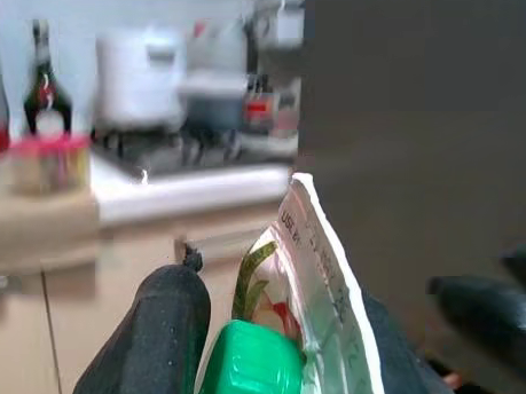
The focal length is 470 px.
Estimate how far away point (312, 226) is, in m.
0.093
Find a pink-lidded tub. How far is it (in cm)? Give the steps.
Pixel: (48, 165)
Opposite edges: (13, 166), (88, 163)
Size in pixels = sqrt((88 - 13)**2 + (166 - 163)**2) = 75 px
Real size ~ 9.3 cm
Distance from the camera = focal length * real size / size in pixels = 470 * 9.3 / 75 = 58.3 cm
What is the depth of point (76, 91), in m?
1.065
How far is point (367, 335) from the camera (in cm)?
7.1
